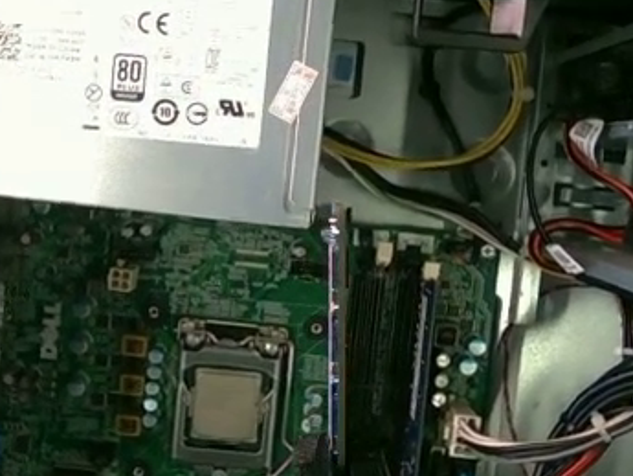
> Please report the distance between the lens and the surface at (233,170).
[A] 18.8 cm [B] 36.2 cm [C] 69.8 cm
A
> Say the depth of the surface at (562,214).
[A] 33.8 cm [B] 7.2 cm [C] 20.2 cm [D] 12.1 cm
A
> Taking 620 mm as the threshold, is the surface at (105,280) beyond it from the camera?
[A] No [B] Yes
A
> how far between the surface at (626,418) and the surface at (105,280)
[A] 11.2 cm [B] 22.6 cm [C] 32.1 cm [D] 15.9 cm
B
